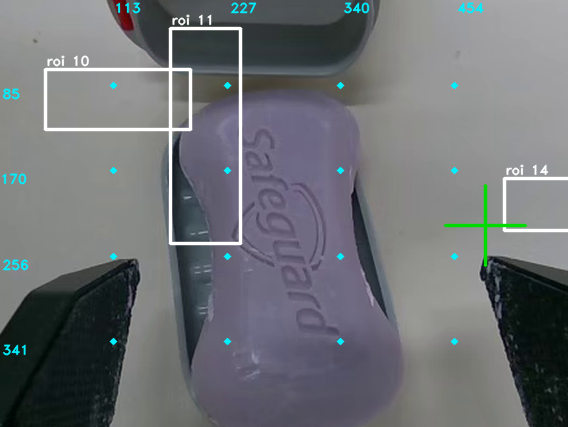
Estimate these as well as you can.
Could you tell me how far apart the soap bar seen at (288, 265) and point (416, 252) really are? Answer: about 53 mm
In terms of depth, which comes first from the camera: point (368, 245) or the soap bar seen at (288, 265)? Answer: the soap bar seen at (288, 265)
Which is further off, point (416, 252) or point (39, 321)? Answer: point (416, 252)
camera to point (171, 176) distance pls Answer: about 142 mm
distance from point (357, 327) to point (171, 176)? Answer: about 68 mm
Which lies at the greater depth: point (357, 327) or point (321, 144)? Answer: point (321, 144)
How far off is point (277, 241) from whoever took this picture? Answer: about 116 mm
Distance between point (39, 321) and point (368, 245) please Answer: about 98 mm
